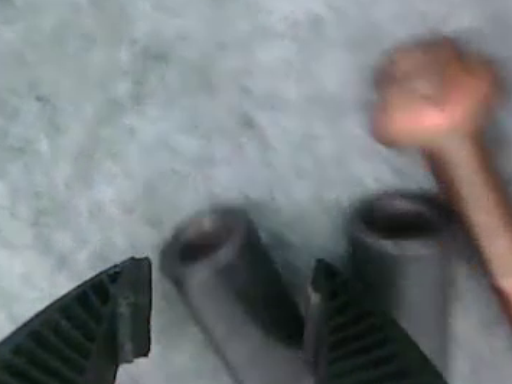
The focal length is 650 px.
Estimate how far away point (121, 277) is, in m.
0.113
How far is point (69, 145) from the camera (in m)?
0.119
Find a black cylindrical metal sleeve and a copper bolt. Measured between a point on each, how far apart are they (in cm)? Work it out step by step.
Black cylindrical metal sleeve: at (401, 230), depth ≈ 11.3 cm
Copper bolt: at (437, 91), depth ≈ 9.9 cm
Difference in the image plane ≈ 2.2 cm
Depth difference = 11.3 - 9.9 = 1.4 cm
Total distance = sqrt(difference in the image plane^2 + depth difference^2) = sqrt(2.2^2 + 1.4^2) = 2.6 cm
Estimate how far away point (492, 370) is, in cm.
14.1
